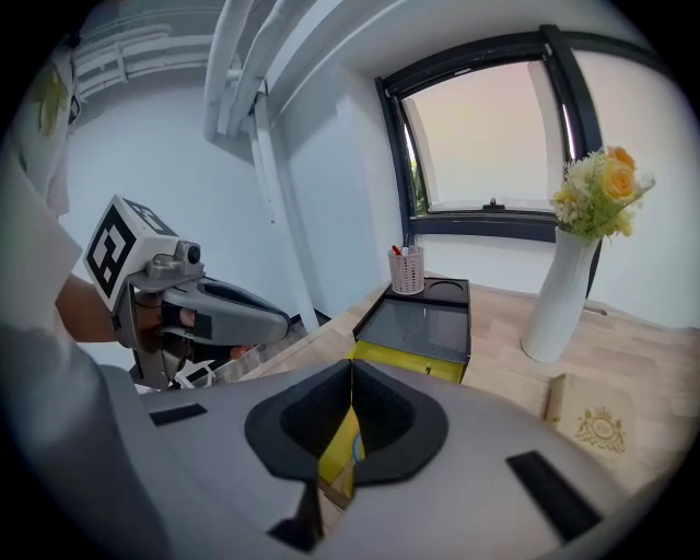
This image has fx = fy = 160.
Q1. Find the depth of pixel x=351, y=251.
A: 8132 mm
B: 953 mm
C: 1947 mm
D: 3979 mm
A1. B

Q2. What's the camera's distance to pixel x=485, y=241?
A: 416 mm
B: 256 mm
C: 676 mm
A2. C

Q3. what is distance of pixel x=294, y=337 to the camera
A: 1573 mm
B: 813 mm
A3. A

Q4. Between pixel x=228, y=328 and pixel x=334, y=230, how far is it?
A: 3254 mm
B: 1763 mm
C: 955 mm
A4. C

